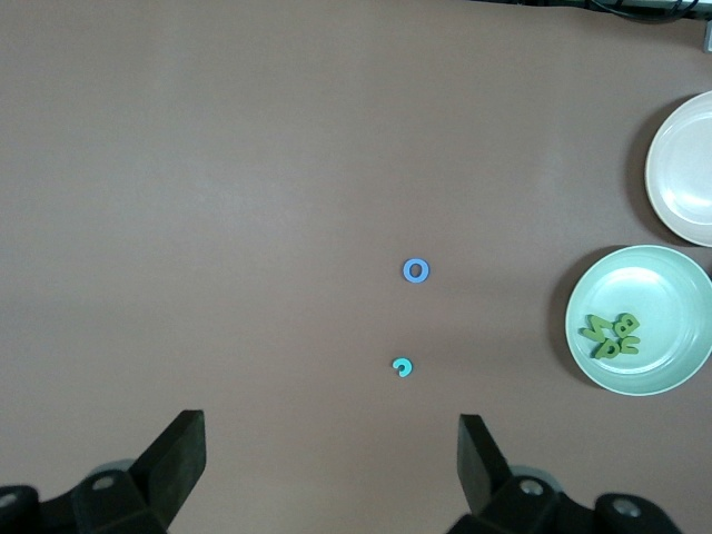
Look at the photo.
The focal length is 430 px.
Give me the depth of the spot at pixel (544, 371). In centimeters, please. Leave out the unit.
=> 58.5
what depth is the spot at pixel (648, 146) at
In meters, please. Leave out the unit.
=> 0.560
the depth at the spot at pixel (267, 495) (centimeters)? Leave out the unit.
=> 60.1
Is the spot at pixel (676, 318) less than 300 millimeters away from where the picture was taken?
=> No.
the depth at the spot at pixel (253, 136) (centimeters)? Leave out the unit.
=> 56.2
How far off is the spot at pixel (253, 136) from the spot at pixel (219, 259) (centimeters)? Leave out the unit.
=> 16.8
